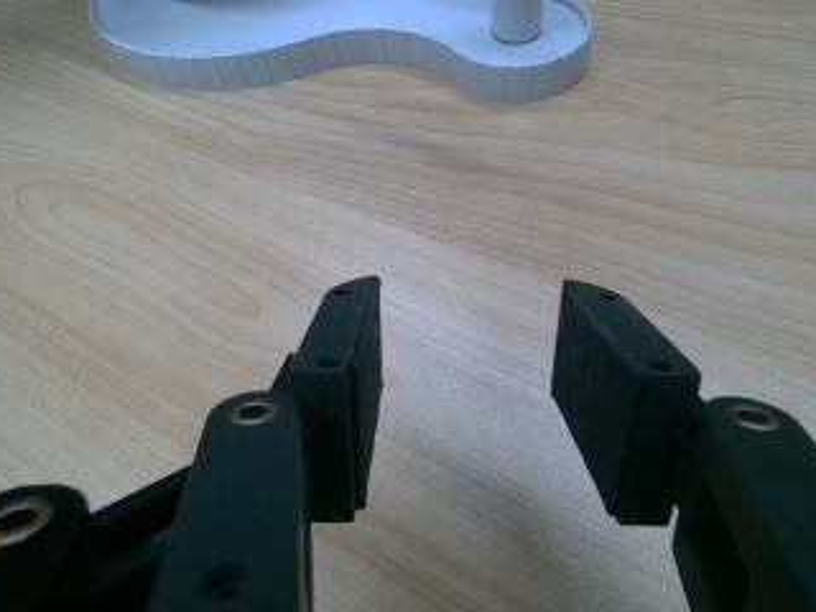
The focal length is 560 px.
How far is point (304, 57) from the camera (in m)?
0.231
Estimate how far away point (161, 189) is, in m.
0.202
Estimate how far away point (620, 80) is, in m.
0.215
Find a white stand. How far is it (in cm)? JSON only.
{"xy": [506, 47], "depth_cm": 21.1}
